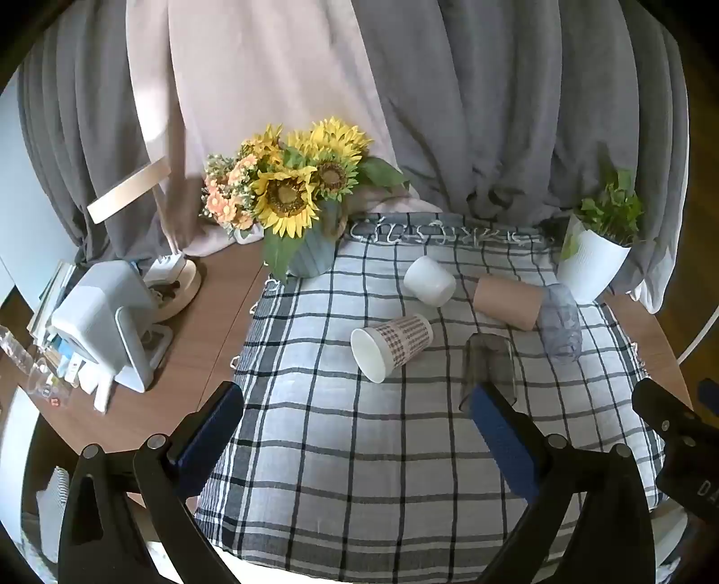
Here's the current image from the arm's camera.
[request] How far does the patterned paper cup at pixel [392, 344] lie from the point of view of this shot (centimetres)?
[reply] 32.1 cm.
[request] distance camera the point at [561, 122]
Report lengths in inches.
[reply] 13.5 in.
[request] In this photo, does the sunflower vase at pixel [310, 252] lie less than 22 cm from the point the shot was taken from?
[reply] No.
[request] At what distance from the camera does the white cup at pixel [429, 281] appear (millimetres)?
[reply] 408 mm.
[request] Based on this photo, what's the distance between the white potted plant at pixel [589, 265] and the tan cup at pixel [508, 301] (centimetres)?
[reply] 20.0 cm.
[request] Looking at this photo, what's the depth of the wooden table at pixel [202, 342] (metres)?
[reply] 0.427 m.
